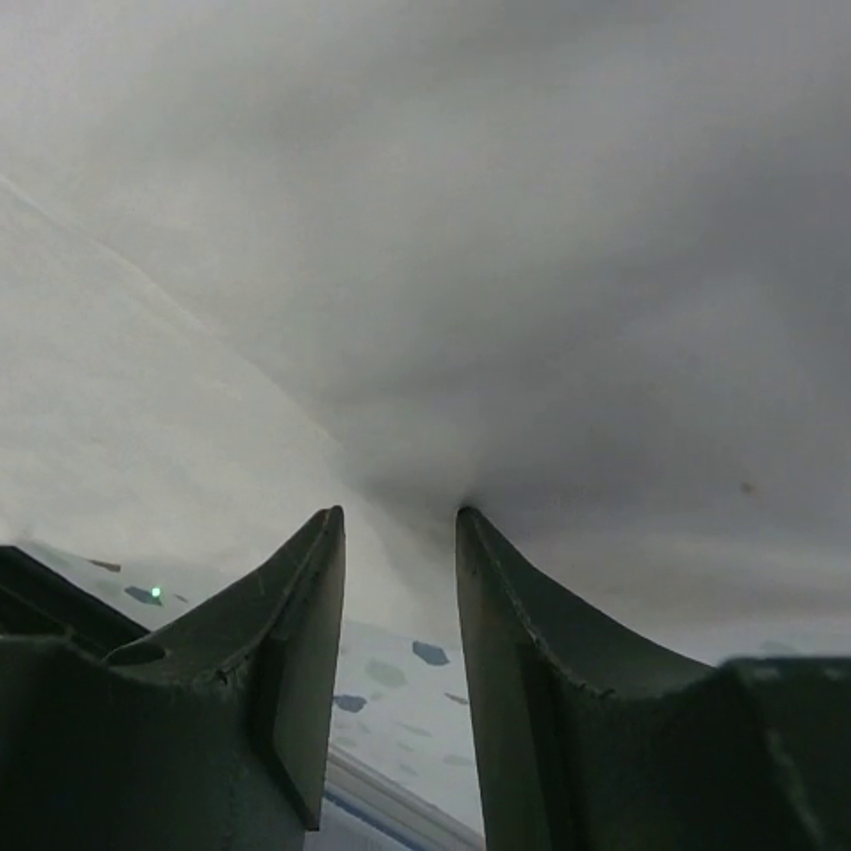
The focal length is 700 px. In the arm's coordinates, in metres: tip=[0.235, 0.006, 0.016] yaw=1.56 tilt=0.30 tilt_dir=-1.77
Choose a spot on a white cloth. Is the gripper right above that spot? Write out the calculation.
White cloth: pixel (190, 273)
Going straight down, the gripper lands at: (413, 480)
Gap right in the picture ≈ -0.044 m
Gap up in the picture ≈ 0.046 m
Picture right, in the arm's axes = (cos(yaw), sin(yaw)) = (cos(1.56), sin(1.56)) = (0.011, 1.000)
Picture up, in the arm's axes = (-sin(yaw), cos(yaw)) = (-1.000, 0.011)
Move = gap right × picture right + gap up × picture up = -0.044 × (0.011, 1.000) + 0.046 × (-1.000, 0.011) = (-0.046, -0.043) m
Target = tip + move = (0.235, 0.006) + (-0.046, -0.043) = (0.189, -0.037) m
Distance to move = √((-0.046)² + (-0.043)²) = 0.063 m
Lined up (within 0.02 m)? 0.063 ≥ 0.02, so no
